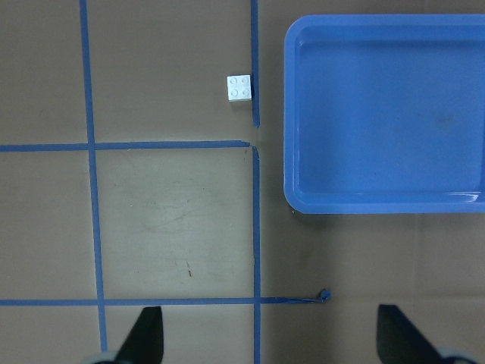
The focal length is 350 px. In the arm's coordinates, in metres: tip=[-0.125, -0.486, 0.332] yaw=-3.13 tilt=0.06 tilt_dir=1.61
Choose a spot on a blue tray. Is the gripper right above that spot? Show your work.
Blue tray: at (384, 90)
Spot straight below the gripper: (253, 185)
Error right in the picture ≈ 0.178 m
Error up in the picture ≈ 0.129 m
Picture right, in the arm's axes = (cos(yaw), sin(yaw)) = (cos(-3.13), sin(-3.13)) = (-1.000, -0.012)
Picture up, in the arm's axes = (-sin(yaw), cos(yaw)) = (0.012, -1.000)
Move = error right * picture right + error up * picture up = 0.178 * (-1.000, -0.012) + 0.129 * (0.012, -1.000) = (-0.176, -0.131) m
Goal = tip + move = (-0.125, -0.486) + (-0.176, -0.131) = (-0.301, -0.617) m
Length of the move = sqrt((-0.176)^2 + (-0.131)^2) = 0.219 m
Lined up (within 0.02 m)? 0.219 >= 0.02, so no
